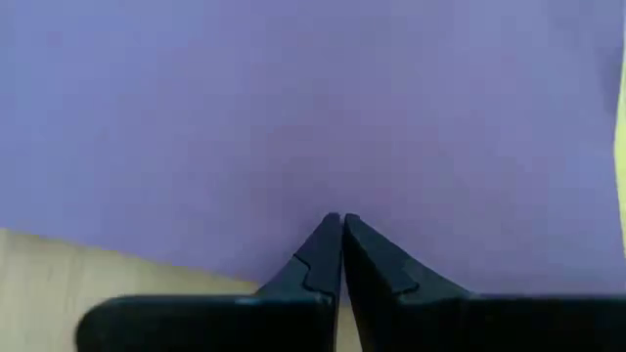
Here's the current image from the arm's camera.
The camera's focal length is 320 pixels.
gap fingertips the purple top sheet @ [292, 176] (meters): 0.03
